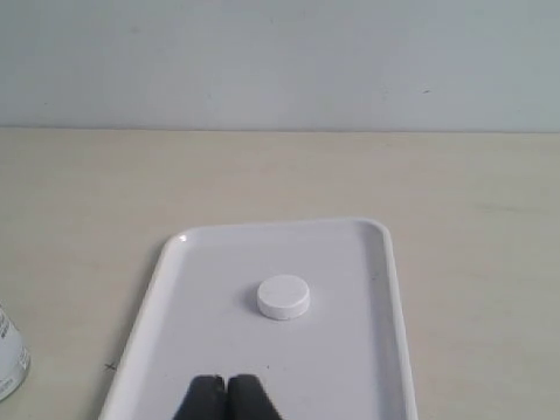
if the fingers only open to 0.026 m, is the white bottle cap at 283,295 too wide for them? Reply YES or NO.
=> YES
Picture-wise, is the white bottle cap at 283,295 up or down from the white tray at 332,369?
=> up
